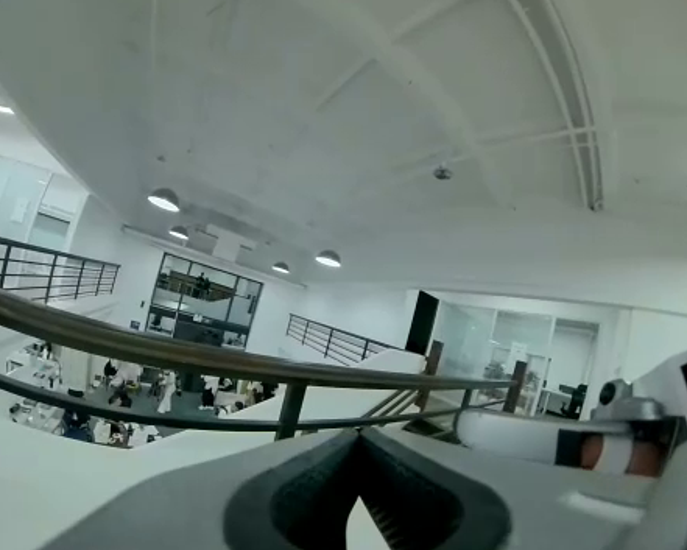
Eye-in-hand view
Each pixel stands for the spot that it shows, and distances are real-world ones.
From the spot at pixel [410, 112] to the spot at pixel [184, 360] it is 10.7 ft.
In this photo, of the spot at pixel [184, 218] and the spot at pixel [225, 159], the more distant one is the spot at pixel [184, 218].
The distance separating the spot at pixel [225, 159] and the spot at pixel [184, 218] is roughly 7.7 ft.
Relative to the camera, the spot at pixel [376, 226] sits at a depth of 17.0 ft.
Measured from the camera, the closer of the spot at pixel [267, 236] and the spot at pixel [184, 360] is the spot at pixel [184, 360].
The estimated depth of the spot at pixel [410, 112] from the camera is 8.6 ft.
The range from the camera to the spot at pixel [390, 290] is 16.4 ft.
